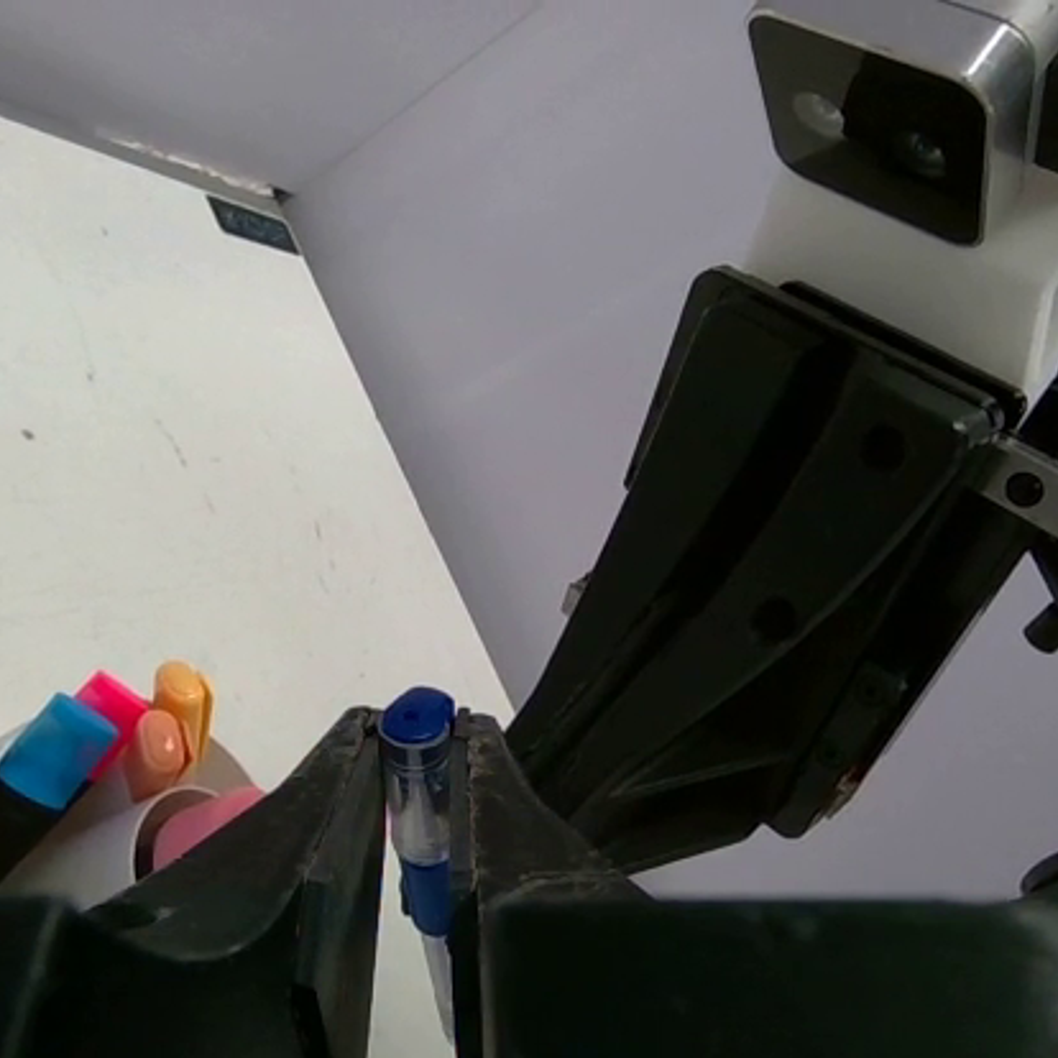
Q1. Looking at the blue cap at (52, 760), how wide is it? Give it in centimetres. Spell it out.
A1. three centimetres

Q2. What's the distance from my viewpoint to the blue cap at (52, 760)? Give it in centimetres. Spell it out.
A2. thirty-three centimetres

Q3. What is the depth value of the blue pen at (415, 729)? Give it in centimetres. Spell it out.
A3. fourteen centimetres

